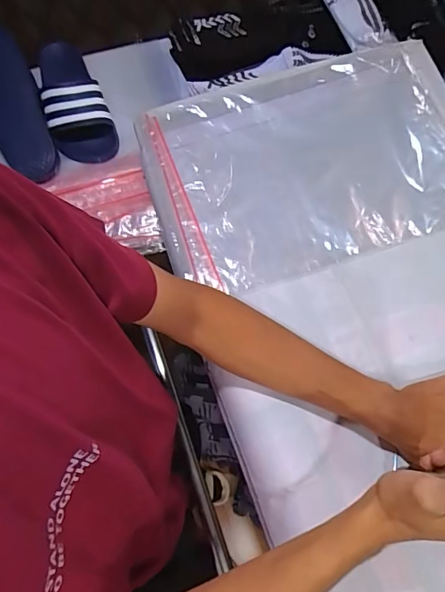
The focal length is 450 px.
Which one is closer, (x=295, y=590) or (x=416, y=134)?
(x=295, y=590)

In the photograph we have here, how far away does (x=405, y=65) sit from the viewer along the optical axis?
64.6 cm

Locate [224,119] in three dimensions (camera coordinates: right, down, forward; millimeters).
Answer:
(3, -250, 646)

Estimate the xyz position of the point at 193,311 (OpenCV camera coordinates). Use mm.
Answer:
(-30, 17, 477)

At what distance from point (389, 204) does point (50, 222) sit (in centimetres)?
47.3

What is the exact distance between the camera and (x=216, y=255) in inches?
22.96

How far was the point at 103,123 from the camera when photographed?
2.394ft

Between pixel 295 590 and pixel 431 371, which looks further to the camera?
pixel 431 371

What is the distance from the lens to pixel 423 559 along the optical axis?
1.562 feet

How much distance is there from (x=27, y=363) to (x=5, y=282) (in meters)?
0.049

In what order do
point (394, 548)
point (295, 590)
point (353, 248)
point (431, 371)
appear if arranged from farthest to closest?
point (353, 248) > point (431, 371) > point (394, 548) > point (295, 590)

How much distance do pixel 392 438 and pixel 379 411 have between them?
0.106 ft

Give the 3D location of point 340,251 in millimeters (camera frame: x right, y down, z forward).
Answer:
(153, -58, 593)

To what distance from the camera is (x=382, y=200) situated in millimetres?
622

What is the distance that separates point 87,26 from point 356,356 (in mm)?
1624

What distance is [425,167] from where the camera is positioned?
24.81 inches

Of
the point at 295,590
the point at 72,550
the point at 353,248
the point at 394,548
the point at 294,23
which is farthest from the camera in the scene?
the point at 294,23

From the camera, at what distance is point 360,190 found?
631 mm

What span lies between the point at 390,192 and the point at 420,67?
0.192 meters

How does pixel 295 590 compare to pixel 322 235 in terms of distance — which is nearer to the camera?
pixel 295 590

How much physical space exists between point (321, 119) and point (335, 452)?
1.503 feet

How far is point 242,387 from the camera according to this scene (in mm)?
525

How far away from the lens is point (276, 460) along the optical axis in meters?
0.499
